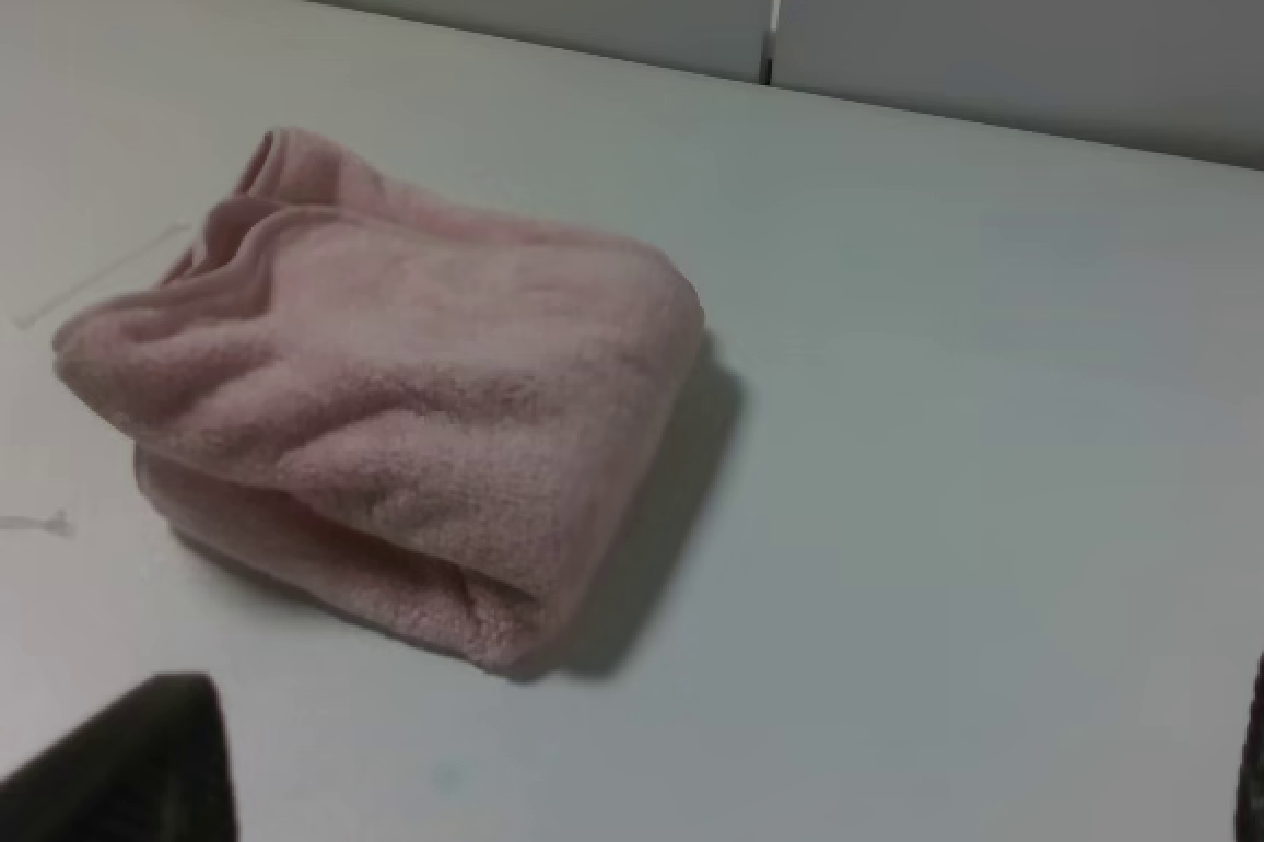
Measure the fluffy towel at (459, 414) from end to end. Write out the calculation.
True size ≈ 16.7 cm
Endpoints: (158, 286), (635, 489)
Apparent size = √((635 − 158)² + (489 − 286)²) = 518 px
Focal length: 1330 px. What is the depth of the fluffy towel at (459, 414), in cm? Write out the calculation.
Depth = focal length × true size ÷ apparent size = 1330 × 16.7 ÷ 518 = 42.9 cm
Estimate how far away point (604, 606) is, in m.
0.45
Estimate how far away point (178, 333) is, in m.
0.42
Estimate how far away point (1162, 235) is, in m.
0.63
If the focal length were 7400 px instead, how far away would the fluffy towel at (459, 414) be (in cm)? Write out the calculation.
Depth = focal length × true size ÷ apparent size = 7400 × 16.7 ÷ 518 = 238.6 cm
